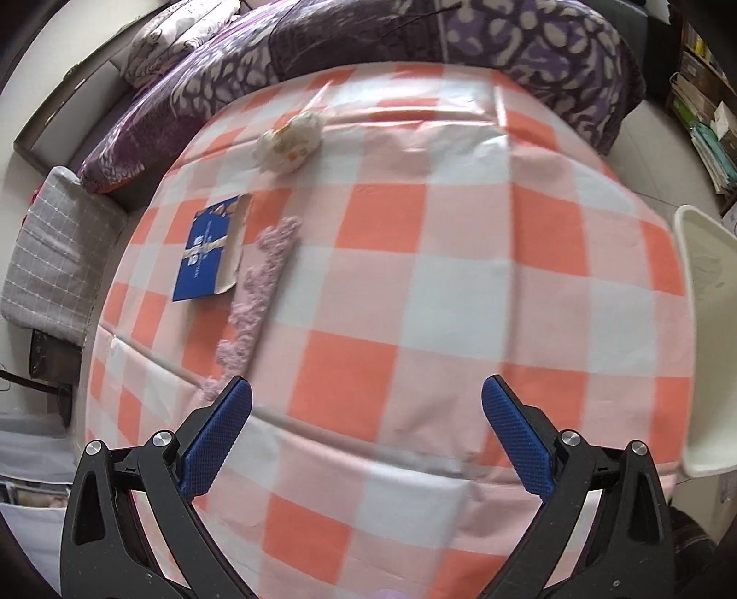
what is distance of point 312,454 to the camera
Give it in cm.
14.6
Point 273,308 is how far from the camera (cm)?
18.6
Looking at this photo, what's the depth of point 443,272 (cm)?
16.0
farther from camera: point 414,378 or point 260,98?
point 260,98
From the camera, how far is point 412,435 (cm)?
13.7
